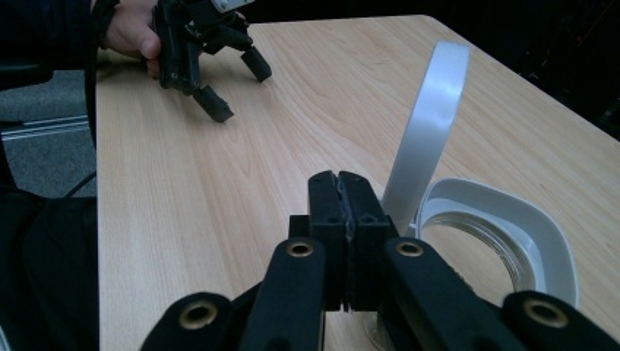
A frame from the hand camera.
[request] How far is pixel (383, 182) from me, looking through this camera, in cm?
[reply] 32.0 cm
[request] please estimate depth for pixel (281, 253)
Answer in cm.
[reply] 7.0 cm
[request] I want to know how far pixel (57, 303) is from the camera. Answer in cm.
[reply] 27.4 cm
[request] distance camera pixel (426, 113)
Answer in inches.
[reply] 3.7 in
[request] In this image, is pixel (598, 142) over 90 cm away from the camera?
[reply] nope
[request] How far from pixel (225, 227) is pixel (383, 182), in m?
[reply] 0.159 m
